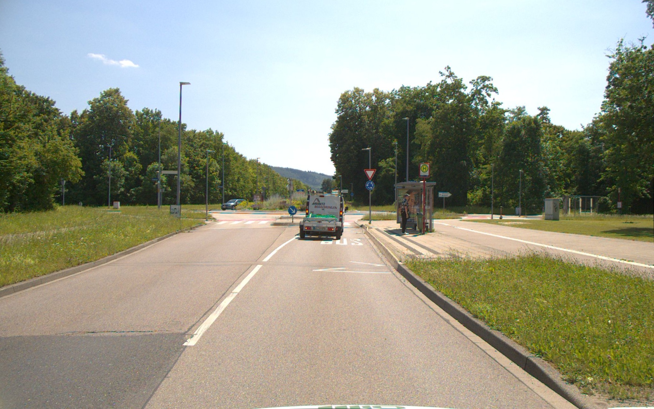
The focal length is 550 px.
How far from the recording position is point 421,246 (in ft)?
61.1

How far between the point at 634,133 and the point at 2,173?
33.1 m

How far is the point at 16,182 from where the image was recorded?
29.7m

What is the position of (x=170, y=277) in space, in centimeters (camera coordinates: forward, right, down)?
(1141, -337, 151)

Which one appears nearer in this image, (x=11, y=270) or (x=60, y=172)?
(x=11, y=270)

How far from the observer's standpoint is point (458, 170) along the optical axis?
254 feet

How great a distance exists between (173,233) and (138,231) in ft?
16.6

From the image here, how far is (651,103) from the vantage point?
91.3 ft

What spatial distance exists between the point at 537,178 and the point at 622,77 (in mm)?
48192

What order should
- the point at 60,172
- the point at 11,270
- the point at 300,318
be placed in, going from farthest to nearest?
the point at 60,172 → the point at 11,270 → the point at 300,318

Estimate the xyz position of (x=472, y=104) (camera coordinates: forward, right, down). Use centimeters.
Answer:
(7984, 2043, -1338)

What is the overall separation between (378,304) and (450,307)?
115cm

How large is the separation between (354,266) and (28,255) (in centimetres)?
781

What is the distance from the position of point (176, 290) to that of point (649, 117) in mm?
23760

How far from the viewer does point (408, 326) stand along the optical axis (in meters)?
6.94

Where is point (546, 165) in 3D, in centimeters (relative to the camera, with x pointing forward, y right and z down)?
(7895, 3073, -485)

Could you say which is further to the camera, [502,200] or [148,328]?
[502,200]

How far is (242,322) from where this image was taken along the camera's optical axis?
696cm

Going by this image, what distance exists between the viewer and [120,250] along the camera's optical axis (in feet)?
53.6

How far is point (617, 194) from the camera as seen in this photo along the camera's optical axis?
70119 mm

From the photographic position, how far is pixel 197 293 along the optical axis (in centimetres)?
932

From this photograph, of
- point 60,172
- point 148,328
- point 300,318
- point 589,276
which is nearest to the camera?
point 148,328

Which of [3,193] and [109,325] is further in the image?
[3,193]
